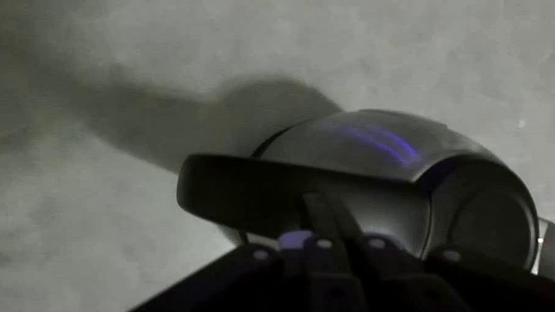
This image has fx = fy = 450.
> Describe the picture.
A dark gripper is over a shiny grey-and-black rounded object with a long black part, which casts a shadow on a pale surface.
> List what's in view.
Grey-and-black rounded object, black gripper, pale surface, shadow
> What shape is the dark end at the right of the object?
The dark end looks round.
> So how far away from us is point <60, 110> in this picture (cm)?
roughly 38.5 centimetres
> Estimate depth: the handle @ <245, 190>. I need it in cm.
roughly 20.6 centimetres
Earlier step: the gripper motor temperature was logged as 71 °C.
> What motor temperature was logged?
The logged gripper motor temperature was 71 °C.
